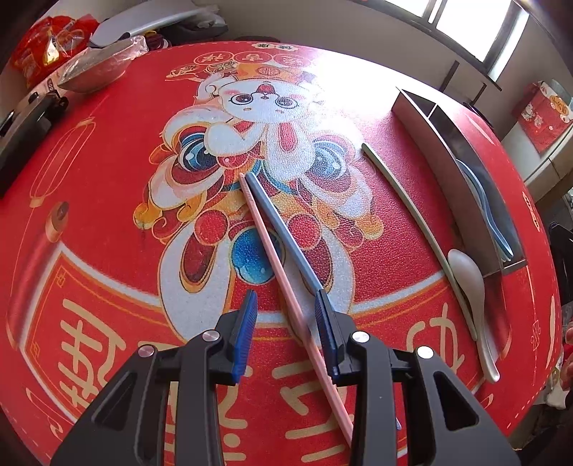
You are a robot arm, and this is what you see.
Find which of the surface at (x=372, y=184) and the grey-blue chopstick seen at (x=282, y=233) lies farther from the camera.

the surface at (x=372, y=184)

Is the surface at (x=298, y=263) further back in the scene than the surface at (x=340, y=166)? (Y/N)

N

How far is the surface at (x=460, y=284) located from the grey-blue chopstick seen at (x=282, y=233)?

roughly 6.3 in

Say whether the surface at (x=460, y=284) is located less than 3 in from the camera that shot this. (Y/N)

N

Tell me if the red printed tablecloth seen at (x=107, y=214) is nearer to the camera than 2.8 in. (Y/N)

N

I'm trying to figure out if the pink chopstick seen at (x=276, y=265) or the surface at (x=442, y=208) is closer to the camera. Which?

the pink chopstick seen at (x=276, y=265)

